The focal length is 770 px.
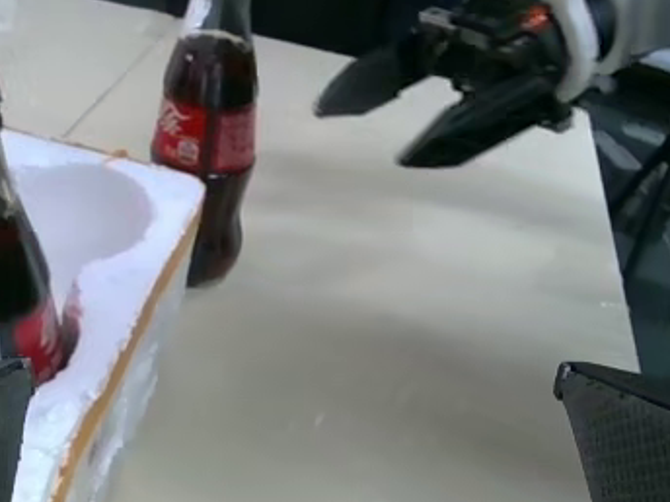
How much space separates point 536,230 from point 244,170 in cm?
24.4

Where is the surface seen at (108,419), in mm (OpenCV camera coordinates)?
(-84, 63, 274)

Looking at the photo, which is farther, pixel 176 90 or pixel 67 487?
pixel 176 90

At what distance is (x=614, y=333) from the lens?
480 mm

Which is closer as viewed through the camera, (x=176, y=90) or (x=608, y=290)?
(x=176, y=90)

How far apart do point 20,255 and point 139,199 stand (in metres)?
0.102

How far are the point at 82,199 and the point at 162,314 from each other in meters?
0.061

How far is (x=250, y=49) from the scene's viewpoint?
0.386 meters

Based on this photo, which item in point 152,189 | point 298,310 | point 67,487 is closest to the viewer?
point 67,487

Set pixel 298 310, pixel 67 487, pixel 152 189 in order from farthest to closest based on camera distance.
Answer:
pixel 298 310, pixel 152 189, pixel 67 487

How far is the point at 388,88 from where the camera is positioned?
0.416 meters

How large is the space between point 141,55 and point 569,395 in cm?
64.2

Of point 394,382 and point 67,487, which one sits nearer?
point 67,487

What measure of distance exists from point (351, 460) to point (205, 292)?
0.439 feet

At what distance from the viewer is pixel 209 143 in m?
0.386

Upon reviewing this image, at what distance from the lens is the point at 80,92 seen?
23.42 inches

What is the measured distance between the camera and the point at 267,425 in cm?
35.8

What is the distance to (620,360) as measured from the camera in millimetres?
459

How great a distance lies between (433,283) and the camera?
1.575 feet

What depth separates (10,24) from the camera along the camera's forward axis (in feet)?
2.150

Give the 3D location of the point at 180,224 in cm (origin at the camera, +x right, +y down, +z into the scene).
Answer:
(-6.5, -1.1, 31.7)

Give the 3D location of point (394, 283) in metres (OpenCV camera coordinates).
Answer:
(0.034, 0.020, 0.472)

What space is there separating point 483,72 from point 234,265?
0.571 ft
